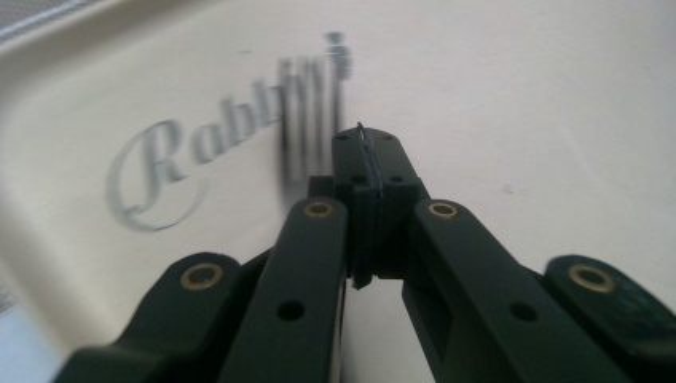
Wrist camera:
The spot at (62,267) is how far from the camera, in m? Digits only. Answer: 0.103
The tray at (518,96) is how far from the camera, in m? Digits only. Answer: 0.153
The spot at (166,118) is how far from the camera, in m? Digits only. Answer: 0.117
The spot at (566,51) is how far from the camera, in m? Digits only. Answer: 0.164
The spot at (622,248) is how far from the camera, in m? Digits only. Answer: 0.157
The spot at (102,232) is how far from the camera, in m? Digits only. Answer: 0.108
